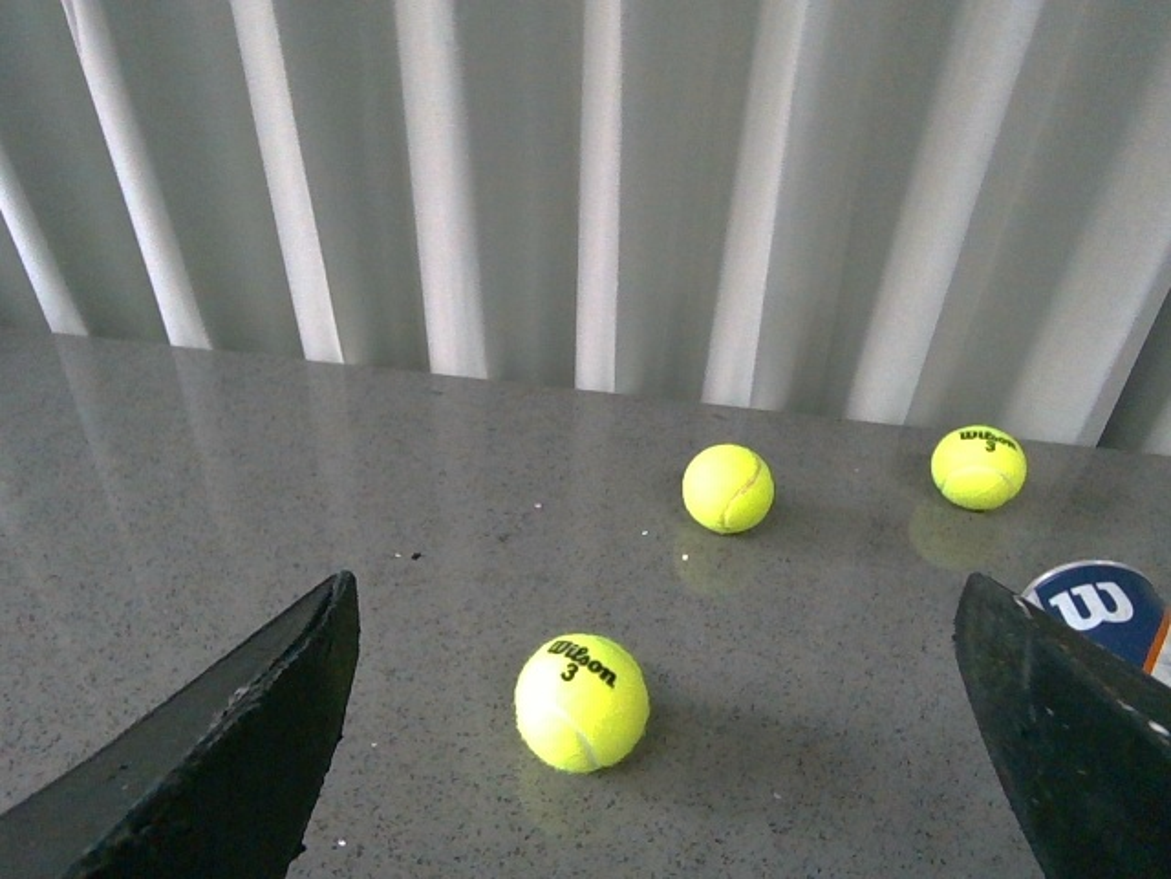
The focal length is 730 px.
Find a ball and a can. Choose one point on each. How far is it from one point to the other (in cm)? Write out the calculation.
Ball: pixel (582, 704), depth ≈ 34.9 cm
Can: pixel (1104, 599), depth ≈ 34.9 cm
Gap in the image plane ≈ 25.6 cm
Depth gap = 34.9 − 34.9 = 0.0 cm
Straight-line distance = √(gap in the image plane² + depth gap²) = √(25.6² + 0.0²) = 25.6 cm
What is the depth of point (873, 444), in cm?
69.3
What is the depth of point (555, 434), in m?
0.68
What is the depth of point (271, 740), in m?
0.08
